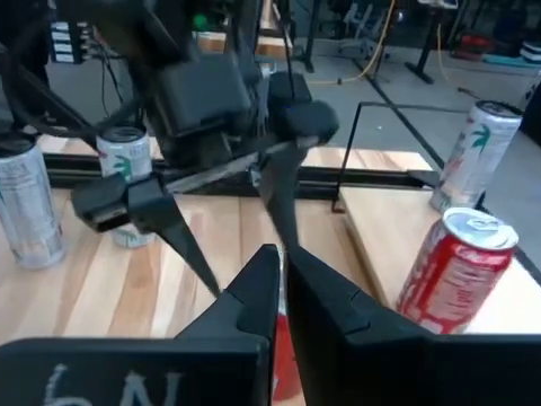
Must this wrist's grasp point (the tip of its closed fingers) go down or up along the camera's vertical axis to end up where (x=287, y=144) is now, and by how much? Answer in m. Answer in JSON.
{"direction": "up", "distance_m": 0.058}

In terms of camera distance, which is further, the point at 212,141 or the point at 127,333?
the point at 127,333

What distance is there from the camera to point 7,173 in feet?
1.15

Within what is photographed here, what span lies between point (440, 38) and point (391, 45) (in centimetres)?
56.3

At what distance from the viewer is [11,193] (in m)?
0.36

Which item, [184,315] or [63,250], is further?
[63,250]

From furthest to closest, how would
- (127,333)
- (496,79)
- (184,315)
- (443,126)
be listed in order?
1. (496,79)
2. (443,126)
3. (184,315)
4. (127,333)

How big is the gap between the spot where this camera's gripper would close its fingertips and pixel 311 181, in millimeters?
537

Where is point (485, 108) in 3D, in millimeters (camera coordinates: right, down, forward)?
(264, -116, 461)

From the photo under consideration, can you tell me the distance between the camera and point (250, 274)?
83 millimetres

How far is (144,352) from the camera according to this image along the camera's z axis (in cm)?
3.4

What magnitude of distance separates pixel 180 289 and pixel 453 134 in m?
3.06

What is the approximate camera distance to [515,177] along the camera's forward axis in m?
2.57

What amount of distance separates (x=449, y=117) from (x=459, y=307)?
11.072 ft

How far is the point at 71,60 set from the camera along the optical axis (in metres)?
1.54

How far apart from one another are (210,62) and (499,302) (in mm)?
405

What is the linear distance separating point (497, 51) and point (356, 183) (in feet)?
16.37

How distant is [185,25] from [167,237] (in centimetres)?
13.5

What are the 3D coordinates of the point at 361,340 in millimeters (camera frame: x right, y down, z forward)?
(14, 21, 57)

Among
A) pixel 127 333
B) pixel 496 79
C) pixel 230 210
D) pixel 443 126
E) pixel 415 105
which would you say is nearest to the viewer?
pixel 127 333

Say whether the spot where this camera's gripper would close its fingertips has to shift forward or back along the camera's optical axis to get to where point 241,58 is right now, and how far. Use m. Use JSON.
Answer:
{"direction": "forward", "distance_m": 0.097}

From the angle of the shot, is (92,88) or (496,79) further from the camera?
(496,79)

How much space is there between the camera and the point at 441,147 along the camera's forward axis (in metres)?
2.78

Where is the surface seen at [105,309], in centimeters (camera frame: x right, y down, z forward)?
(-18.1, 11.7, 39.3)

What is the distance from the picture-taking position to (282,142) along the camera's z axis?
26.1 centimetres

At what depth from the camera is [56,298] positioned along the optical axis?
0.40 m

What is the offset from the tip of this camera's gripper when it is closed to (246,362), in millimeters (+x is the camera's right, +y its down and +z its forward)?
(-8, -3, -75)
